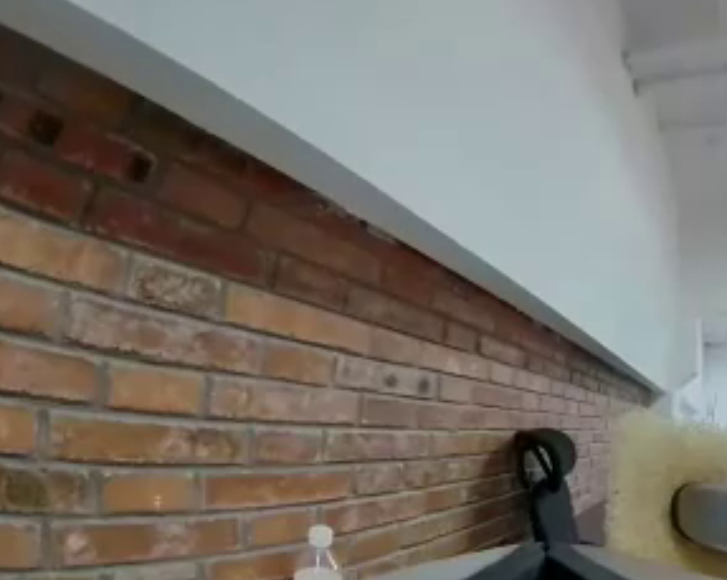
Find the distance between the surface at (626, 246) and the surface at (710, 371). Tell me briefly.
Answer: Roughly 12.7 ft in a straight line.
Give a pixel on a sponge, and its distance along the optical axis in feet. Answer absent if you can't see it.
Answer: (657, 492), 0.3 ft
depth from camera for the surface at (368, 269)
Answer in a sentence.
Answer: I'd say 2.2 ft.
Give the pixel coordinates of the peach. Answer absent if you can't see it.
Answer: absent
